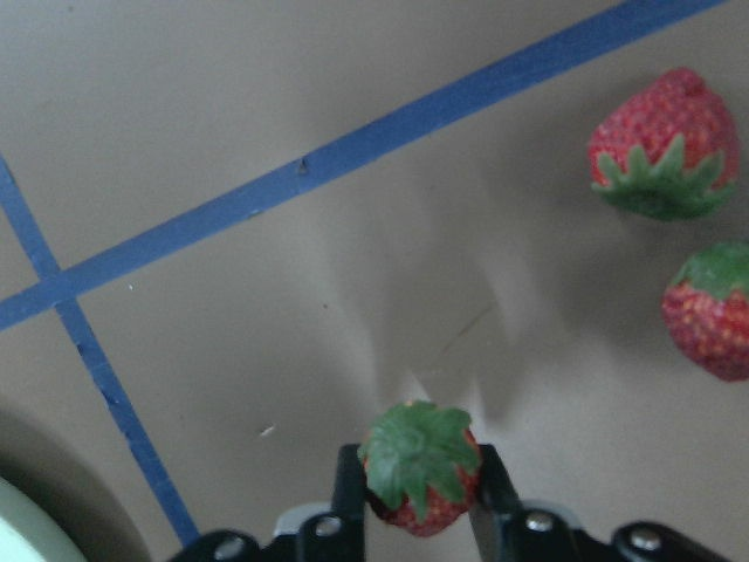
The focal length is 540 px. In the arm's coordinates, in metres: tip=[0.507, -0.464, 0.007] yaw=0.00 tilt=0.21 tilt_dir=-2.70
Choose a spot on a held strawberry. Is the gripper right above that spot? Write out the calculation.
Held strawberry: at (418, 468)
Where the gripper would land: (417, 478)
Error right in the image ~ 0.004 m
Error up in the image ~ 0.020 m
Image right, in the arm's axes = (cos(yaw), sin(yaw)) = (cos(0.00), sin(0.00)) = (1.000, 0.000)
Image up, in the arm's axes = (-sin(yaw), cos(yaw)) = (0.000, 1.000)
Move = error right * image right + error up * image up = 0.004 * (1.000, 0.000) + 0.020 * (0.000, 1.000) = (0.004, 0.020) m
Target = tip + move = (0.507, -0.464) + (0.004, 0.020) = (0.511, -0.444) m
Distance to move = sqrt(0.004**2 + 0.020**2) = 0.02040 m
Lined up (within 0.02 m)? 0.02040 >= 0.02, so no
